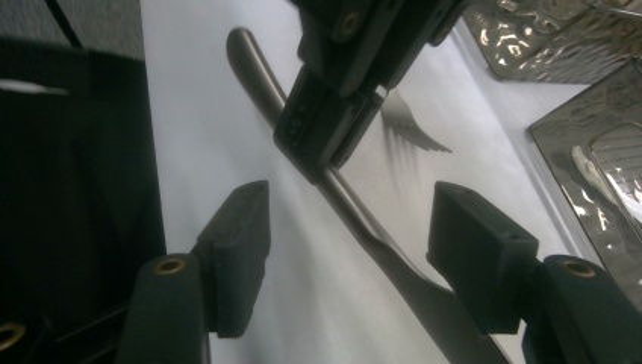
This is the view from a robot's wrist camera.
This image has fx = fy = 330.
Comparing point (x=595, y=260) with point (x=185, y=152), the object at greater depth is point (x=595, y=260).
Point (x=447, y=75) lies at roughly 25.5 cm from the camera.
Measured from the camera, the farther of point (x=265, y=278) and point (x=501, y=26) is point (x=501, y=26).
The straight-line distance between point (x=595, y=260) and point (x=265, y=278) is 22.9 cm.
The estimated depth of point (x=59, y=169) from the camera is 18.4 cm.
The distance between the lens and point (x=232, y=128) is 16.8 cm.
